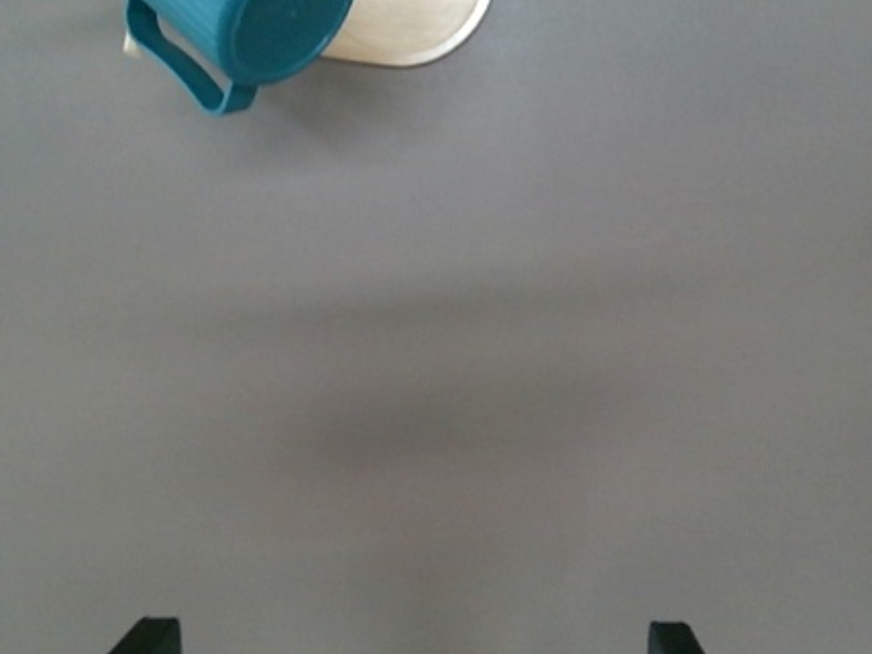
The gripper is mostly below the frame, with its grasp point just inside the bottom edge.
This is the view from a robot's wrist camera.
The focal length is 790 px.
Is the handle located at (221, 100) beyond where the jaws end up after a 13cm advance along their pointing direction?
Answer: yes
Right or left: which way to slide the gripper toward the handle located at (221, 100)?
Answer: left
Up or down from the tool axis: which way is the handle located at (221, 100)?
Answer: up
